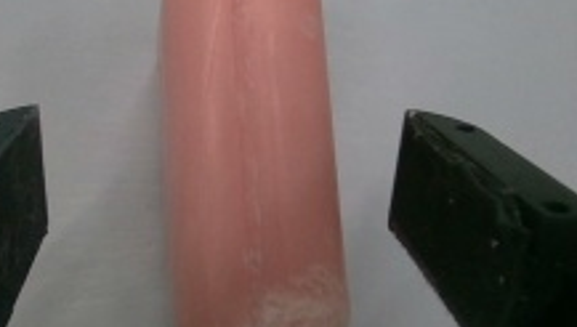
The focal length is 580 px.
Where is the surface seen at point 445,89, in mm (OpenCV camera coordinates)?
(42, -20, 169)

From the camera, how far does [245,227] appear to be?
0.09 meters

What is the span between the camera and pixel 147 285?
14.0 centimetres

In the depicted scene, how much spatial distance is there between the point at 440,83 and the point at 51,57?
10.6 cm

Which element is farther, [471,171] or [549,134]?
[549,134]

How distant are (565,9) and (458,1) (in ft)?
0.10

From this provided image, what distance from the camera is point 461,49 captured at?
172mm

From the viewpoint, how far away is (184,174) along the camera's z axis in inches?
3.79

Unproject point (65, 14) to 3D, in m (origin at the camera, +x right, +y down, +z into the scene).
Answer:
(-0.060, -0.040, 0.147)

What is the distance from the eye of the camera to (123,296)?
0.14m

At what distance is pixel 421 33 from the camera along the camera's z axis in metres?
0.17

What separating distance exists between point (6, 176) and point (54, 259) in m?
0.06

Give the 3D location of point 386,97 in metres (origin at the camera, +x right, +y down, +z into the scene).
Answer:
(0.026, -0.018, 0.164)

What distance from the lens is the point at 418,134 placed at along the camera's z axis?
0.10 m

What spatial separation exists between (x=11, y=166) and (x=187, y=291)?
0.115 feet

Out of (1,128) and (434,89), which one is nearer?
(1,128)

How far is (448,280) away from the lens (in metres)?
0.10

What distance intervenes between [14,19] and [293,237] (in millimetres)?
102

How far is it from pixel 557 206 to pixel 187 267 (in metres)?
0.05

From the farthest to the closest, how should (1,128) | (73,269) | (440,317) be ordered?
1. (440,317)
2. (73,269)
3. (1,128)

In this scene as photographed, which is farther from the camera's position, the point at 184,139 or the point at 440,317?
the point at 440,317

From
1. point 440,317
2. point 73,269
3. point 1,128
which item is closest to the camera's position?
point 1,128

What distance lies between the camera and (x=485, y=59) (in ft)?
0.57
